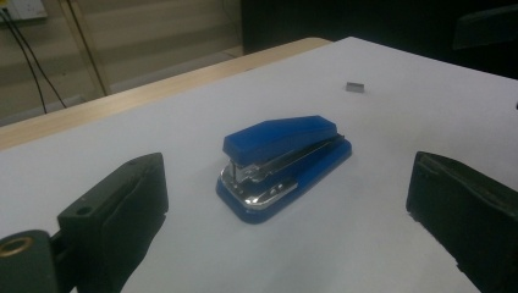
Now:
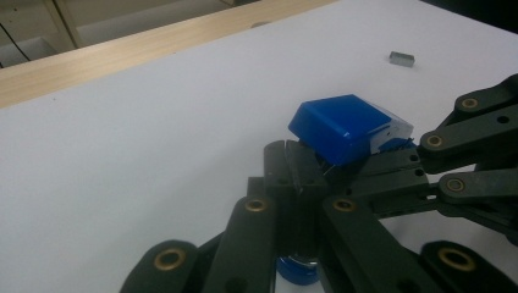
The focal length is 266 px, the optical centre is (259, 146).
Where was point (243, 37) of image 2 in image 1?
[234, 78]
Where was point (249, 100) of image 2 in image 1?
[233, 119]
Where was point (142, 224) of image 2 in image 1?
hidden
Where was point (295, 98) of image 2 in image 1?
[266, 116]
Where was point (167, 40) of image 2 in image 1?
[179, 85]
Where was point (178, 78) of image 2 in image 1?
[184, 107]
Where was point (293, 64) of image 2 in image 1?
[269, 94]
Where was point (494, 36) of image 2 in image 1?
[437, 68]
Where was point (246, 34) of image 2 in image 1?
[236, 77]
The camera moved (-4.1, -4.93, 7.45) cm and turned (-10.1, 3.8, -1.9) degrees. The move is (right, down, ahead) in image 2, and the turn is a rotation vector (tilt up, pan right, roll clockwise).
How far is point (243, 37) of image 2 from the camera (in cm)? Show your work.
Same point in image 1: (234, 78)
Lens distortion: small
With the camera's turn undone = (234, 78) rotated by (10.1, -3.8, 1.9) degrees = (217, 23)
Parallax in x = 217 − 243 = -26 px
Pixels from centre = 217 − 259 = -42 px
Depth = (focal length × move right − pixels from centre × move ahead) / parallax = (266 × (-4.1) − (-42) × 7.45) / (-26) = (-1090.6 − (-312.9)) / (-26) = -777.7 / (-26) = 29.9 cm
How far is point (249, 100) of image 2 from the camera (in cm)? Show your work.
Same point in image 1: (233, 119)
Lens distortion: small
With the camera's turn undone = (233, 119) rotated by (10.1, -3.8, 1.9) degrees = (216, 69)
Parallax in x = 216 − 249 = -33 px
Pixels from centre = 216 − 259 = -43 px
Depth = (focal length × move right − pixels from centre × move ahead) / parallax = (266 × (-4.1) − (-43) × 7.45) / (-33) = (-1090.6 − (-320.35)) / (-33) = -770.25 / (-33) = 23.3 cm
